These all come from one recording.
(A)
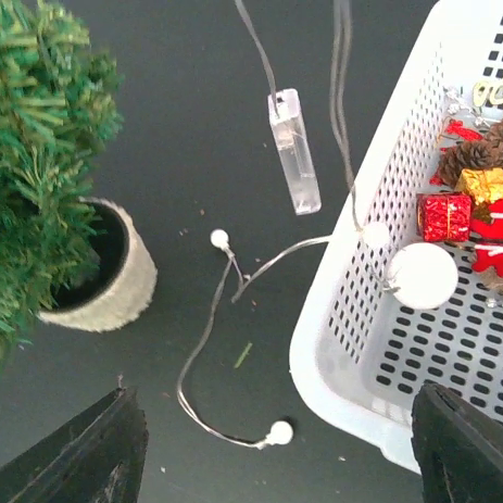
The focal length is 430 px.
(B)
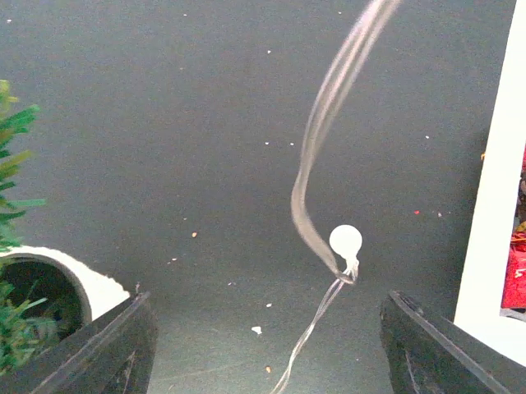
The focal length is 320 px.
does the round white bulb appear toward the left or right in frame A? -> Right
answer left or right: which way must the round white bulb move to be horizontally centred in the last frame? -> Left
